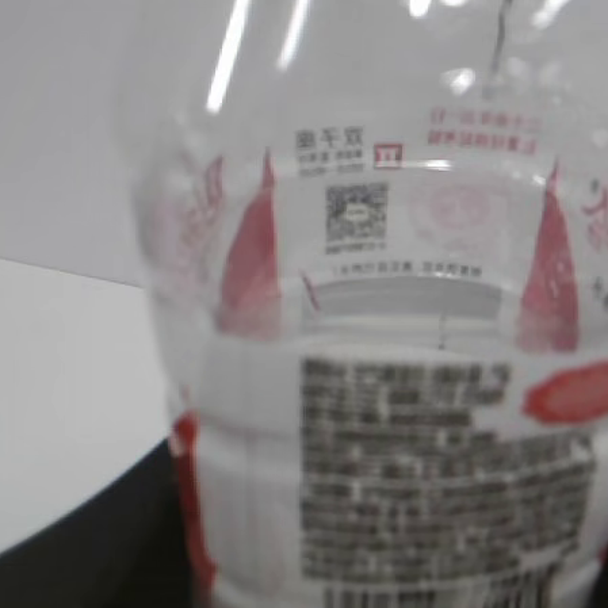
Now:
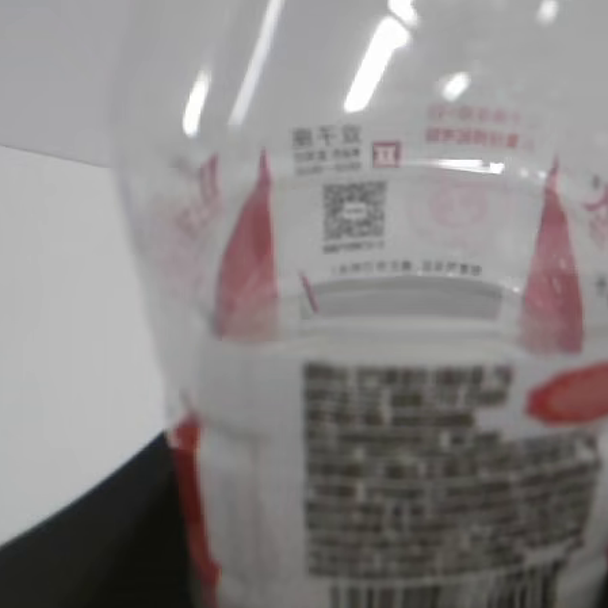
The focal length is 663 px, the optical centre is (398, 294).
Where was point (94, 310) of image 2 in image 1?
[8, 377]
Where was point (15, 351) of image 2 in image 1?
out of view
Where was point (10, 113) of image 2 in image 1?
out of view
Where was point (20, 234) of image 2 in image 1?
out of view
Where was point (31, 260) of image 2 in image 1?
out of view
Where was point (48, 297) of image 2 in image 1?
out of view
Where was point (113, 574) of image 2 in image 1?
on the gripper
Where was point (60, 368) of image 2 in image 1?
out of view
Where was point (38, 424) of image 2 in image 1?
out of view
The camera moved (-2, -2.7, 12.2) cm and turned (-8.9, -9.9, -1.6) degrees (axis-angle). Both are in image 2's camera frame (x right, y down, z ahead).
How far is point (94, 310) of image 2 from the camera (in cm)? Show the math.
Match in image 1: (8, 377)
Lens distortion: small
Without the rotation = (8, 377) rotated by (8.9, 9.9, 1.6) degrees = (151, 262)
Shift in x = 151 − 94 = 57 px
Pixels from centre = 151 − 398 = -247 px
Depth = (focal length × move right − pixels from centre × move ahead) ÷ shift = (663 × (-2) − (-247) × 12.2) ÷ 57 = (-1326 − (-3013.4)) ÷ 57 = 1687.4 ÷ 57 = 29.6 cm
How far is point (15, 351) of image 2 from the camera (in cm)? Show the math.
Match in image 1: out of view, so can't triangulate
Depth ≈ 26.7 cm
